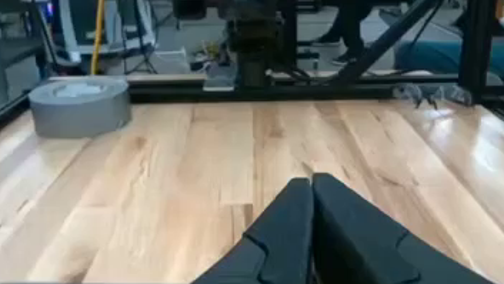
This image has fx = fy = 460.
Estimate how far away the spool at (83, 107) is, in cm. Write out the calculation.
Real size: about 12.9 cm
Edge pixels: (32, 113), (128, 102)
Apparent size = sqrt((128 - 32)^2 + (113 - 102)^2) = 97 px
Distance from the camera = focal length * real size / apparent size = 460 * 12.9 / 97 = 61.2 cm
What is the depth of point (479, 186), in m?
0.51
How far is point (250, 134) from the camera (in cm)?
64.7
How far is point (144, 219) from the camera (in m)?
0.45
